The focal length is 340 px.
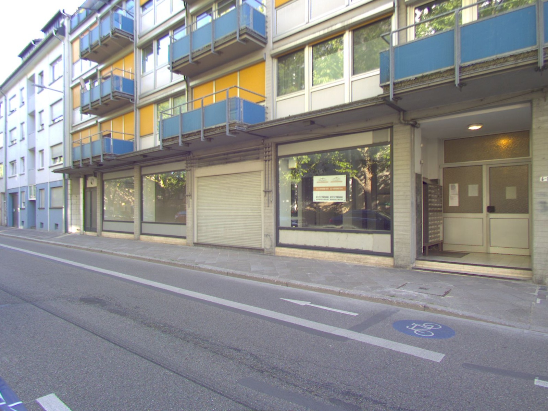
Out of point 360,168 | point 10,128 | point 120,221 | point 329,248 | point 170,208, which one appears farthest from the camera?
point 10,128

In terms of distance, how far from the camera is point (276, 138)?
1028cm

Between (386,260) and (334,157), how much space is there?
3524 millimetres

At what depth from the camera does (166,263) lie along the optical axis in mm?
9890

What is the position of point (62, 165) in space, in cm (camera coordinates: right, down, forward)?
(-1308, -237, 2057)

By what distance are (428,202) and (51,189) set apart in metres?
24.1

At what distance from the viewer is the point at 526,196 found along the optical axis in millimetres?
8643

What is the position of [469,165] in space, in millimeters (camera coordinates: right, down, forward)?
(5203, -1032, 9388)

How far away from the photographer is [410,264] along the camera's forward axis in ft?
26.0

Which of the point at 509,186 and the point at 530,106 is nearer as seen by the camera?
the point at 530,106

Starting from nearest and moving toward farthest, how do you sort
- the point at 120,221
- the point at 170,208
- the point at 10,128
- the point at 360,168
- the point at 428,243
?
the point at 428,243 < the point at 360,168 < the point at 120,221 < the point at 170,208 < the point at 10,128

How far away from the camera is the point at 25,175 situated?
26670mm

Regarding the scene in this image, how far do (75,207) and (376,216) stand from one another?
58.1ft

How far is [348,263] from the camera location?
28.9 ft

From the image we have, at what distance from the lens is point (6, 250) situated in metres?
13.7

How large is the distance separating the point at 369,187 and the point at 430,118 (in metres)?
8.92

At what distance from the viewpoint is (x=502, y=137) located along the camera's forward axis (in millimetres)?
8951

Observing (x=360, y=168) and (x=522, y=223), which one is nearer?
(x=522, y=223)

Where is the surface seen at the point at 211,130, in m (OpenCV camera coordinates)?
(-1.89, -2.20, 10.23)

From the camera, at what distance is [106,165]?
16.3m

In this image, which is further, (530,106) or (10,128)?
(10,128)

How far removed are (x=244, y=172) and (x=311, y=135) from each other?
2808 mm

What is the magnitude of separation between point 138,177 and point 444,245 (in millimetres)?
12601
